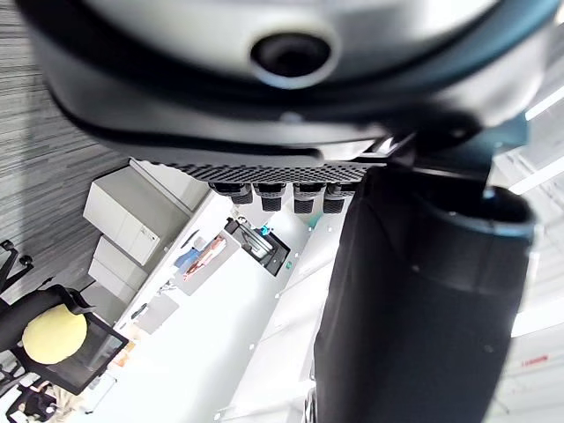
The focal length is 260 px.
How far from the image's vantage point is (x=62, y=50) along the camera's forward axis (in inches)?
1.72

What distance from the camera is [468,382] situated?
0.177 feet

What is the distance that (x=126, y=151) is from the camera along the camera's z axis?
2.38 inches

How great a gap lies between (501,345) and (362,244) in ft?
0.110

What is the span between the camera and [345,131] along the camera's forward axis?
0.055 m

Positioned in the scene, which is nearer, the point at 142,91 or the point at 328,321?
the point at 142,91

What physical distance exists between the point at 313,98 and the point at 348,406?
6.7cm

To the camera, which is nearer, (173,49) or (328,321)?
(173,49)

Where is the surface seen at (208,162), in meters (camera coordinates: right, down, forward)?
(-0.021, -0.016, 0.067)

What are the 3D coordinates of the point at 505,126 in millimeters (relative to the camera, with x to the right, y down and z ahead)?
(42, -20, 52)

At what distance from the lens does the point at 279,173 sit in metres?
0.081

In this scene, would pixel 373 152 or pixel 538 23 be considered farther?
pixel 373 152

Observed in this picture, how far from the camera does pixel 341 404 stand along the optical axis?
62 millimetres

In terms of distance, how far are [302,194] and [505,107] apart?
3.43 inches

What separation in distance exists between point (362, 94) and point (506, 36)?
0.90 inches

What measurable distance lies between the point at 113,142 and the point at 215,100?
2.6 centimetres

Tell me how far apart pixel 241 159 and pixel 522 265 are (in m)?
0.063

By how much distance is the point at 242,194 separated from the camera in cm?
12.4

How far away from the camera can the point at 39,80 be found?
40.71 inches

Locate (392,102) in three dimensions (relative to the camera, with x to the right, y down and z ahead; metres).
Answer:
(0.019, -0.023, 0.049)

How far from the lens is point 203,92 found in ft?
0.166
